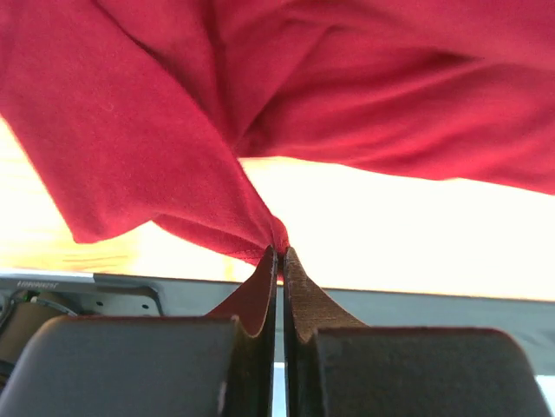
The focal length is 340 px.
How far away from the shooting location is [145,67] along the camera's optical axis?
0.163 metres

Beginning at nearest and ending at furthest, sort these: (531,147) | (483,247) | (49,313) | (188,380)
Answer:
(188,380) < (531,147) < (483,247) < (49,313)

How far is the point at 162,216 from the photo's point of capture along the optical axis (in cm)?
20.8

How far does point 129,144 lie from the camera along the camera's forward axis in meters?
0.181

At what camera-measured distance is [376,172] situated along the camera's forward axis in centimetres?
20.8

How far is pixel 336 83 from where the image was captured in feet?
0.577

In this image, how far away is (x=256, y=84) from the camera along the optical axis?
0.580 feet

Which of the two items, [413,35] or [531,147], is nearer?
[413,35]

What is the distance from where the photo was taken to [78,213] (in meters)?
0.201

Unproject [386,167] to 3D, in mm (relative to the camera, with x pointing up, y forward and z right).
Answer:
(26, 199, 61)

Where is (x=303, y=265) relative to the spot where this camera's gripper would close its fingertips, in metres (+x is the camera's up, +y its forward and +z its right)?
(-0.022, 0.117, 0.017)

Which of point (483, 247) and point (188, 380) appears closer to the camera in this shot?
point (188, 380)

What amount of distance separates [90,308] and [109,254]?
7.3cm

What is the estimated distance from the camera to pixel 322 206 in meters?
0.230

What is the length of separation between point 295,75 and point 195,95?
5.3 centimetres

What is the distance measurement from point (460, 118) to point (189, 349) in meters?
0.197

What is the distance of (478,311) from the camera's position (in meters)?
0.292

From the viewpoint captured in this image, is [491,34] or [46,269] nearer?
[491,34]

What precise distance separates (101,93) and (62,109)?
0.078ft

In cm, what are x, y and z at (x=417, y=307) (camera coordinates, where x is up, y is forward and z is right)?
(-8.4, 29.2, 11.6)

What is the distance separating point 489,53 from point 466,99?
2.4cm

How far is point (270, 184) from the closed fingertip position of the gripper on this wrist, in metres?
0.081

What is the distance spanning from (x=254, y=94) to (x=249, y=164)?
4.7 cm

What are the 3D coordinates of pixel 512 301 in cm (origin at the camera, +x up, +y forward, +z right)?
(-7.6, 28.2, 19.4)

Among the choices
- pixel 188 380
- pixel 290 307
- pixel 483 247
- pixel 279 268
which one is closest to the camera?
pixel 188 380

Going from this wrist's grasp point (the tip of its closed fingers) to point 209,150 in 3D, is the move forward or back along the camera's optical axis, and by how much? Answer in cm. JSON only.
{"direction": "forward", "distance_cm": 3.4}

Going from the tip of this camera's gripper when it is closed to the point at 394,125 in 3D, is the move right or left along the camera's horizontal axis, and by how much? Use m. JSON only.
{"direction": "right", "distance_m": 0.062}
